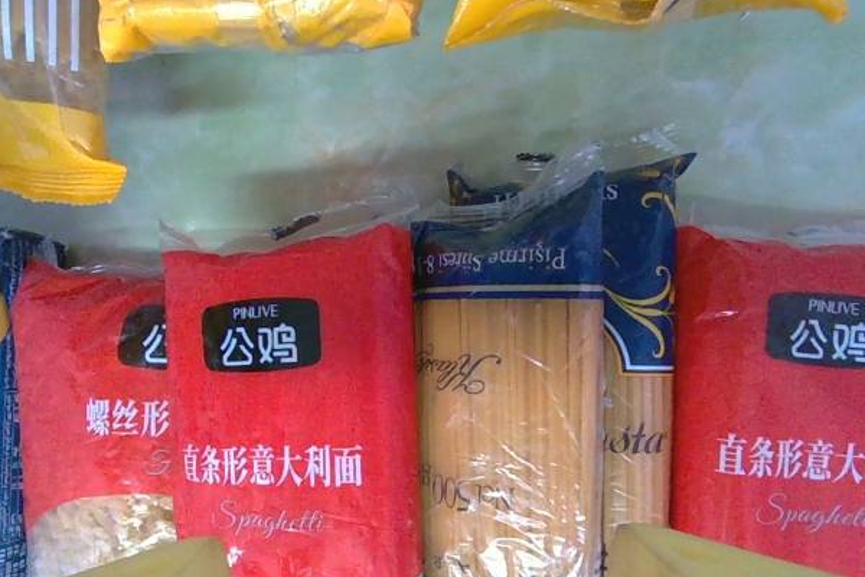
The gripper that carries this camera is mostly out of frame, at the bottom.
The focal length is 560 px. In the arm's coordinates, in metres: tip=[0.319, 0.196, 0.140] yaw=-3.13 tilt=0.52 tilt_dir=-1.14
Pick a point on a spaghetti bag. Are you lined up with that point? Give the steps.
Spaghetti bag: pixel (770, 315)
Going straight down, the gripper lands at: (472, 470)
Offset right in the picture ~ 0.086 m
Offset up in the picture ~ 0.042 m
Picture right, in the arm's axes = (cos(yaw), sin(yaw)) = (cos(-3.13), sin(-3.13)) = (-1.000, -0.012)
Picture up, in the arm's axes = (-sin(yaw), cos(yaw)) = (0.012, -1.000)
Move = offset right * picture right + offset up * picture up = 0.086 * (-1.000, -0.012) + 0.042 * (0.012, -1.000) = (-0.085, -0.043) m
New position = tip + move = (0.319, 0.196) + (-0.085, -0.043) = (0.234, 0.153) m
Length of the move = sqrt((-0.085)**2 + (-0.043)**2) = 0.095 m
Lined up (within 0.02 m)? 0.095 >= 0.02, so no
